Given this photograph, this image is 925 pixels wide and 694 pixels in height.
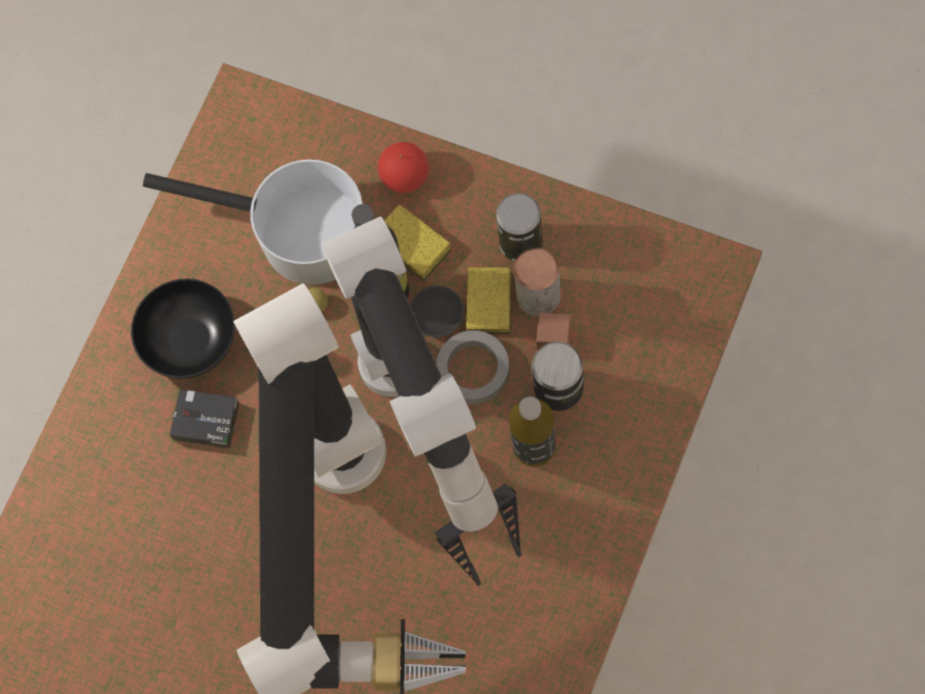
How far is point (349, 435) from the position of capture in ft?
9.056

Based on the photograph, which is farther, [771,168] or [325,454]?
[771,168]

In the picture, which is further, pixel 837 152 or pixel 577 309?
pixel 837 152

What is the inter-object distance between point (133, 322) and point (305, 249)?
0.287 m

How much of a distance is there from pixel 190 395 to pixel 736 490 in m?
1.228

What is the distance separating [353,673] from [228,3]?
191.5cm

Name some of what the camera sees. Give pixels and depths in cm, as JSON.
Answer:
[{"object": "bottle", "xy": [532, 432], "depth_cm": 274.6}]

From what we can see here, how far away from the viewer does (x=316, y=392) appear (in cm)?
264.0

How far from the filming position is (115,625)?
2852 millimetres

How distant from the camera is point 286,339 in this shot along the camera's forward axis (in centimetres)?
252.4

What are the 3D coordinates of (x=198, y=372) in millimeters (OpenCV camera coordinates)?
(-394, 38, 2915)

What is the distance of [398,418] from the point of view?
7.734 ft

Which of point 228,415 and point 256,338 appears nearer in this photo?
point 256,338

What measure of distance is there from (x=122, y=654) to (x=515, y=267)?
80.1cm

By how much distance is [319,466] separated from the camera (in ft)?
9.072

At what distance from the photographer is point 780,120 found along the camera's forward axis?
3950 millimetres

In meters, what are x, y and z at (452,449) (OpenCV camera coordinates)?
(-0.013, 0.126, 2.396)

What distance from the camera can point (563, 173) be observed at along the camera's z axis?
3.945 m
